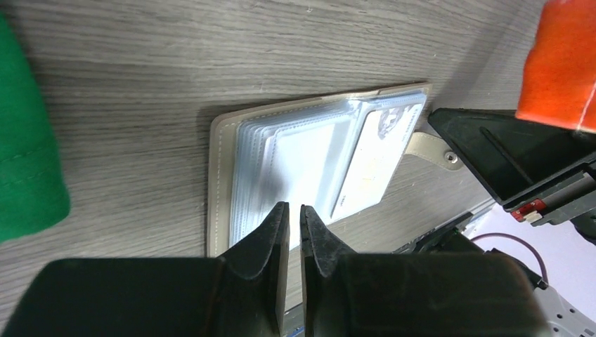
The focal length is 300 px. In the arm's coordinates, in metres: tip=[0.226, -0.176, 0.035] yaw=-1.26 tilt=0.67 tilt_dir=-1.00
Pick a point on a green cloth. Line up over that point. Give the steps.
Green cloth: at (34, 194)
Where the gripper would land: (277, 191)
Gap right in the image ≈ -0.081 m
Gap up in the image ≈ 0.052 m
Image right, in the arm's axes = (cos(yaw), sin(yaw)) = (cos(-1.26), sin(-1.26)) = (0.306, -0.952)
Image up, in the arm's axes = (-sin(yaw), cos(yaw)) = (0.952, 0.306)
Move = gap right × image right + gap up × image up = -0.081 × (0.306, -0.952) + 0.052 × (0.952, 0.306) = (0.025, 0.093) m
Target = tip + move = (0.226, -0.176) + (0.025, 0.093) = (0.251, -0.083) m
Length of the move = √(0.025² + 0.093²) = 0.096 m
Lined up before moving (within 0.02 m)? 0.096 ≥ 0.02, so no
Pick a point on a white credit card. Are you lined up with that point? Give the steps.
White credit card: at (390, 123)
Where the gripper would land: (277, 191)
Gap right in the image ≈ 0.087 m
Gap up in the image ≈ 0.009 m
Image right, in the arm's axes = (cos(yaw), sin(yaw)) = (cos(-1.26), sin(-1.26)) = (0.306, -0.952)
Image up, in the arm's axes = (-sin(yaw), cos(yaw)) = (0.952, 0.306)
Move = gap right × image right + gap up × image up = 0.087 × (0.306, -0.952) + 0.009 × (0.952, 0.306) = (0.035, -0.080) m
Target = tip + move = (0.226, -0.176) + (0.035, -0.080) = (0.261, -0.256) m
Length of the move = √(0.035² + (-0.080)²) = 0.087 m
Lined up (within 0.02 m)? 0.087 ≥ 0.02, so no
